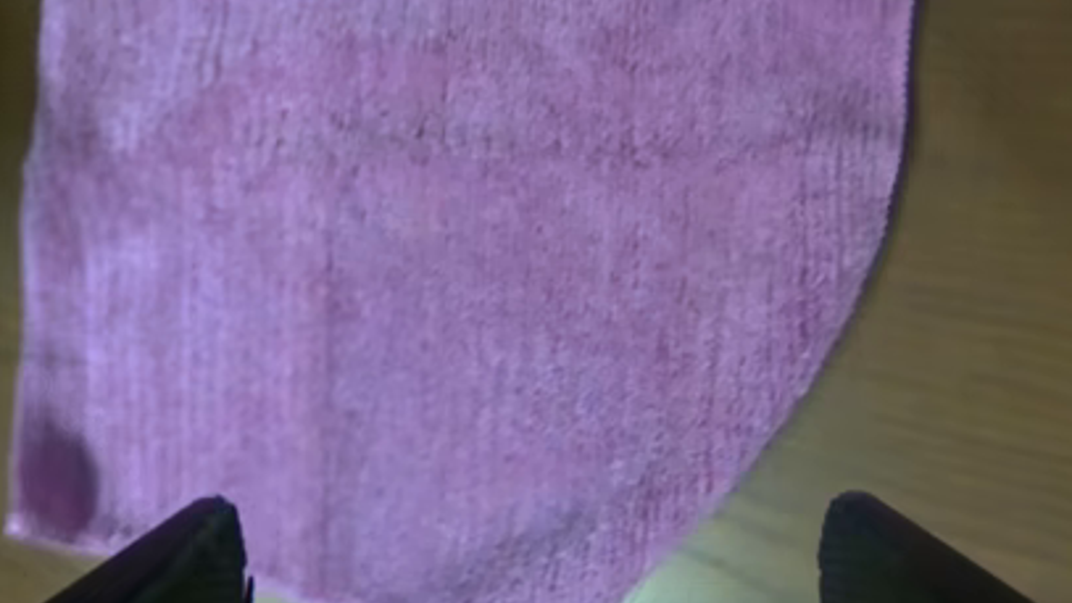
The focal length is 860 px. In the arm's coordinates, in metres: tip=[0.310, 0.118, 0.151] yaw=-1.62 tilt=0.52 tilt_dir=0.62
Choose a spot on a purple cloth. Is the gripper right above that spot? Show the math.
Purple cloth: at (462, 167)
Where the gripper would land: (710, 352)
Gap right in the picture ~ -0.078 m
Gap up in the picture ~ 0.054 m
Picture right, in the arm's axes = (cos(yaw), sin(yaw)) = (cos(-1.62), sin(-1.62)) = (-0.049, -0.999)
Picture up, in the arm's axes = (-sin(yaw), cos(yaw)) = (0.999, -0.049)
Move = gap right * picture right + gap up * picture up = -0.078 * (-0.049, -0.999) + 0.054 * (0.999, -0.049) = (0.058, 0.075) m
Goal = tip + move = (0.310, 0.118) + (0.058, 0.075) = (0.368, 0.193) m
Distance to move = sqrt(0.058**2 + 0.075**2) = 0.095 m
Lined up (within 0.02 m)? 0.095 >= 0.02, so no
